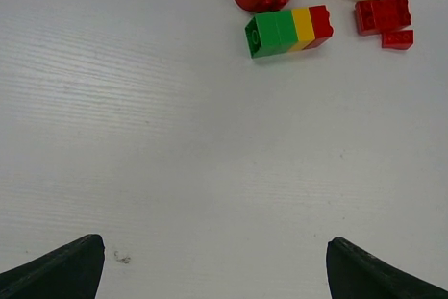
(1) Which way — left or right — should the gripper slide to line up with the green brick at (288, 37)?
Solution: Right.
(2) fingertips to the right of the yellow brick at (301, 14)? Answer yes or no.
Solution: No.
